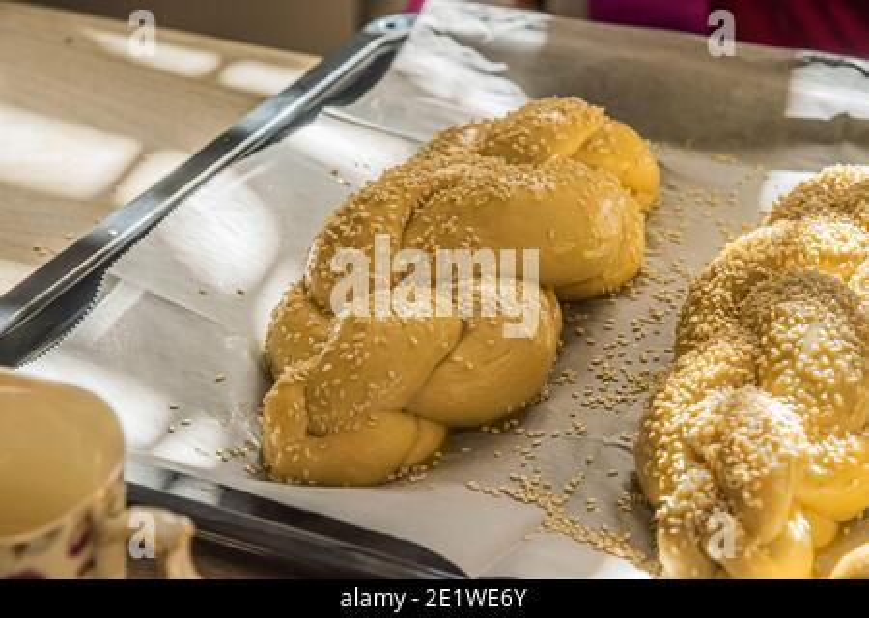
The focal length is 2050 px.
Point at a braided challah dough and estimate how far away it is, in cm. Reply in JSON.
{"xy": [448, 358], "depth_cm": 94.3}
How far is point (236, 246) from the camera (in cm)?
107.5
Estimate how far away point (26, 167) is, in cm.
117.8
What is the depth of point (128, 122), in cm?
123.0
